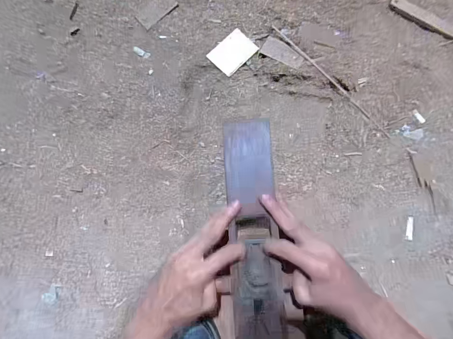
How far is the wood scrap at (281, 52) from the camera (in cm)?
52.4
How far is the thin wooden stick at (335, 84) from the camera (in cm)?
52.0
